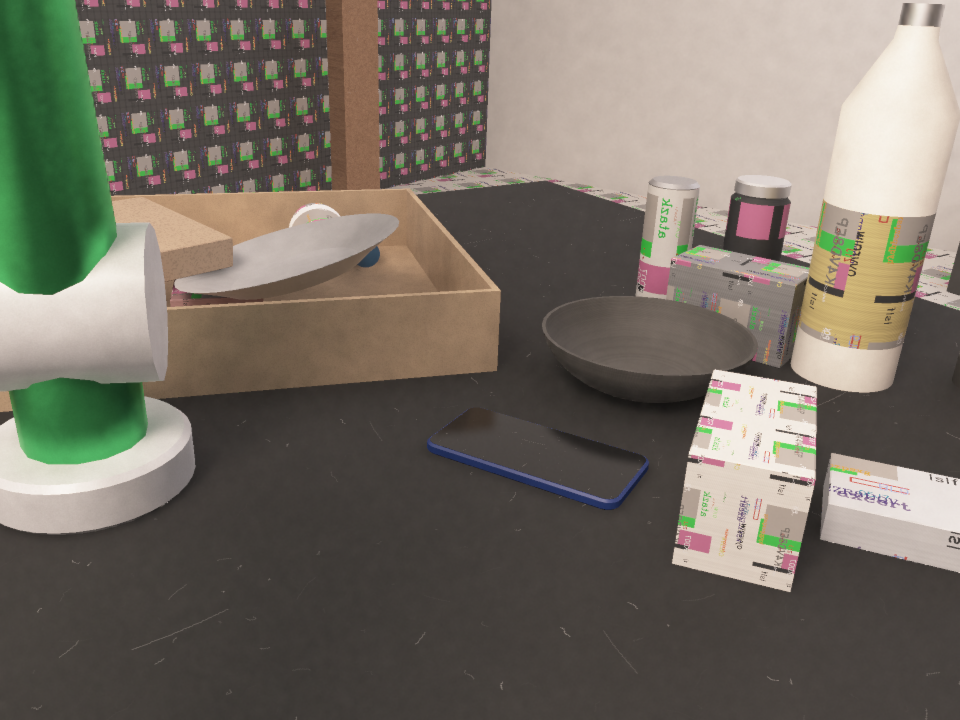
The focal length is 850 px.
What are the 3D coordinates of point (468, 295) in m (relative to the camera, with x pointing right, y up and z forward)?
(-0.010, 0.054, 0.715)

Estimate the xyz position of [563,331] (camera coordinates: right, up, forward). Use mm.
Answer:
(75, 26, 766)

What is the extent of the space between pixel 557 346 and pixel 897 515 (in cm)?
27.7

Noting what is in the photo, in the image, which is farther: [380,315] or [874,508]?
[380,315]

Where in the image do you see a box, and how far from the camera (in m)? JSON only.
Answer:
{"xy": [744, 295], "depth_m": 0.776}

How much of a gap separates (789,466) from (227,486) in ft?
1.160

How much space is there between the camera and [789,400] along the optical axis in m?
0.540

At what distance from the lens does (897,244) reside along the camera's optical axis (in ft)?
2.242

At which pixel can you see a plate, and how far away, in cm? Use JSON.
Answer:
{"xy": [294, 257], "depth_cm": 86.7}

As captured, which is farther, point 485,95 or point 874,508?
point 485,95

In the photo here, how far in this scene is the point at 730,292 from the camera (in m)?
0.784

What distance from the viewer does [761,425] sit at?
507mm

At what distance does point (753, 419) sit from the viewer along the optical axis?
51.3 cm

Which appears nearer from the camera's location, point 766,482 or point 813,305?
point 766,482

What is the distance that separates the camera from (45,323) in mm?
470

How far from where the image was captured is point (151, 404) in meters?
0.594

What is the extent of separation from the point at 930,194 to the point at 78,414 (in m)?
0.641

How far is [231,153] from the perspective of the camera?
3.426 m

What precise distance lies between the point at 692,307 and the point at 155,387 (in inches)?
18.66
